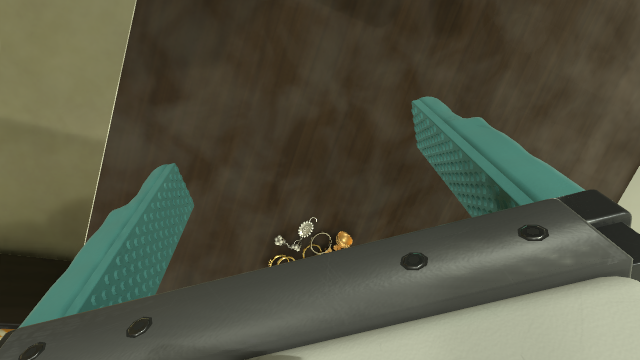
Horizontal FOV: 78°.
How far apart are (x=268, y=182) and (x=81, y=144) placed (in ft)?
2.677

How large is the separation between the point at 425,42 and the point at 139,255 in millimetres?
305

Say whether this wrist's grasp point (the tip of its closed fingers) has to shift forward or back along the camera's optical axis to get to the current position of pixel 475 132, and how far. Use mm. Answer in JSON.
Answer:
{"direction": "back", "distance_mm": 54}

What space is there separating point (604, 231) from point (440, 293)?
0.043m

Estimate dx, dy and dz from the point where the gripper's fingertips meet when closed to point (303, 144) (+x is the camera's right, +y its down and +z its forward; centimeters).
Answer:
(-0.4, -2.0, 16.2)

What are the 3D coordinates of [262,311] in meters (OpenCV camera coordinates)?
(-0.010, 0.022, 0.067)

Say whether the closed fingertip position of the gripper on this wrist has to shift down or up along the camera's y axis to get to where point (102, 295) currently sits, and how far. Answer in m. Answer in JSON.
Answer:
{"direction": "down", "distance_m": 0.044}

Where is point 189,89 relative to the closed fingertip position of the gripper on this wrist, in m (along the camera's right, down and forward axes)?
(-0.089, -0.057, 0.115)

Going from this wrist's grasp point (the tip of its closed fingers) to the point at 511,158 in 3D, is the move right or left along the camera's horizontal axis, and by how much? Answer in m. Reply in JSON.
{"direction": "right", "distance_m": 0.064}

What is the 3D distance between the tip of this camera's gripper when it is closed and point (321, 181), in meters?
0.183

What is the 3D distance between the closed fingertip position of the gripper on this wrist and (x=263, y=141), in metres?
0.156

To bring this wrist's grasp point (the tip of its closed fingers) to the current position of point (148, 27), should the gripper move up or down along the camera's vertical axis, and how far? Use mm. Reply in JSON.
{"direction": "up", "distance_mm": 95}

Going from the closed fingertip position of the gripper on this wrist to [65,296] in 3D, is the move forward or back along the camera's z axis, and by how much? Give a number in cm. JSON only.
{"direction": "back", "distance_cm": 8.1}

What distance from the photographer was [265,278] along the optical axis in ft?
0.244

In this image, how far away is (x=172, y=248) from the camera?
0.157m

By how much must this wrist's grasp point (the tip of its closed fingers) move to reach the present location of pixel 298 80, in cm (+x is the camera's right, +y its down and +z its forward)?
(-0.8, -7.1, 14.0)

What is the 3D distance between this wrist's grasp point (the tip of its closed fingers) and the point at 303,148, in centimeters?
16.5

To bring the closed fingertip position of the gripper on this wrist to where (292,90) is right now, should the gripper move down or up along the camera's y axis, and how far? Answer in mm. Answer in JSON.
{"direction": "up", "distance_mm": 63}

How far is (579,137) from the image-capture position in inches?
17.99

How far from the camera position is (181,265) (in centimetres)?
35.1
